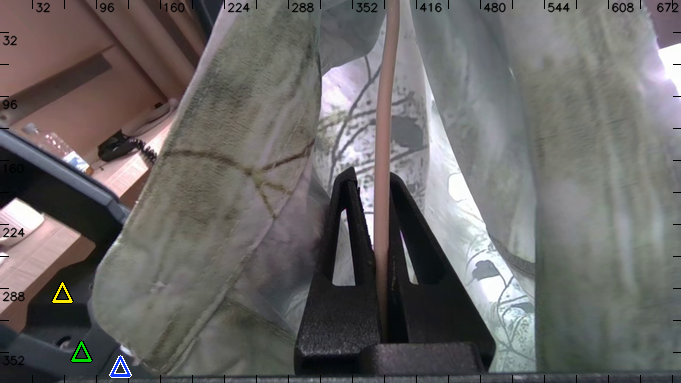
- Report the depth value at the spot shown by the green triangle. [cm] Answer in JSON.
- {"answer_cm": 15.7}
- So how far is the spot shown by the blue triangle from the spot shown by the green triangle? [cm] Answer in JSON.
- {"answer_cm": 2.1}
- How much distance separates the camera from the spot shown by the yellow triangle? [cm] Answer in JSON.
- {"answer_cm": 17.2}
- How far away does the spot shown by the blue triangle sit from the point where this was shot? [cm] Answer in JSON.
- {"answer_cm": 17.0}
